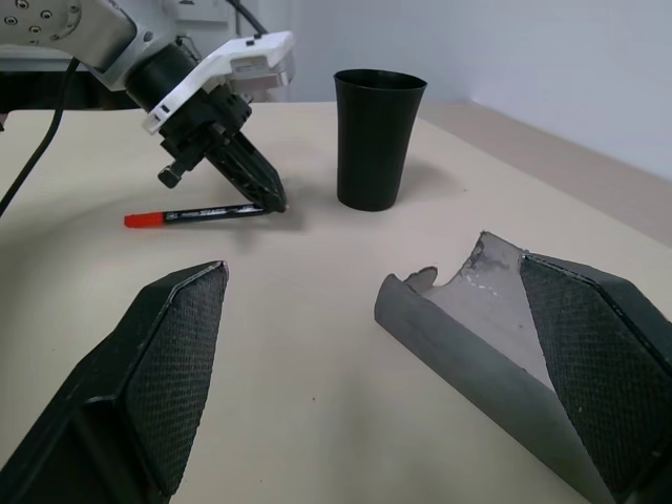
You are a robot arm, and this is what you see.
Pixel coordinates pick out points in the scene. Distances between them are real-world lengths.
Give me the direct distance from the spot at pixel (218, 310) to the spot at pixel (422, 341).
17.4 cm
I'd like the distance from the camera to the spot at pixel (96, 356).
6.1 cm
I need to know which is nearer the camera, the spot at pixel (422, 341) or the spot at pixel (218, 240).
the spot at pixel (422, 341)
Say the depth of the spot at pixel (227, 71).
27.4 cm
